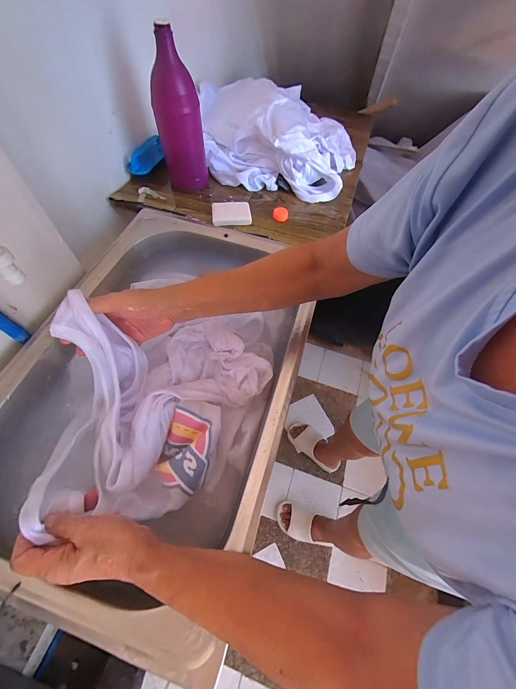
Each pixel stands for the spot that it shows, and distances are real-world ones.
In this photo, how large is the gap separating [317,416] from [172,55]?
117.3 centimetres

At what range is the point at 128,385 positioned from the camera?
0.418 metres

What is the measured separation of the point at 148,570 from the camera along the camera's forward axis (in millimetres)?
253

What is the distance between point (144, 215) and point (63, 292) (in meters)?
0.226

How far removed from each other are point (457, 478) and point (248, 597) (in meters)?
0.204

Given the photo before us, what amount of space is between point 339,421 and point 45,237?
117.0 centimetres

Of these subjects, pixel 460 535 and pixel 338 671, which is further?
pixel 338 671

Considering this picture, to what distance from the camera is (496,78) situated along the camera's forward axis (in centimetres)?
88.8

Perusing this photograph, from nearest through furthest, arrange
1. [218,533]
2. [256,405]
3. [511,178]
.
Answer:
[511,178], [218,533], [256,405]

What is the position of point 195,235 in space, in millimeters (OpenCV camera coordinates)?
(-129, -226, 560)

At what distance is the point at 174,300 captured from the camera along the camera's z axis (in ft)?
1.192

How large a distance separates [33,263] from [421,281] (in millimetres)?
515

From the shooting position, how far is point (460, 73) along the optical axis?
893 millimetres

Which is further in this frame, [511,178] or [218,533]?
[218,533]

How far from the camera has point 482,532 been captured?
0.156 metres

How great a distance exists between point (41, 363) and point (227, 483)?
0.332 metres

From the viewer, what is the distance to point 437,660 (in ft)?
0.494

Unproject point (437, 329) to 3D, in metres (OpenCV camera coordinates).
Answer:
(0.129, -0.011, 0.195)

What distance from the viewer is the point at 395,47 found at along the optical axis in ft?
2.707

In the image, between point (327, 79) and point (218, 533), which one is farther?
point (327, 79)

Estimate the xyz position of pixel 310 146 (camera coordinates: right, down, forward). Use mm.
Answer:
(111, -420, 576)

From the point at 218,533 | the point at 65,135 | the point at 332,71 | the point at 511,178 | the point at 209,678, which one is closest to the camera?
the point at 511,178

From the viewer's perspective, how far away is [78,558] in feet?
0.831
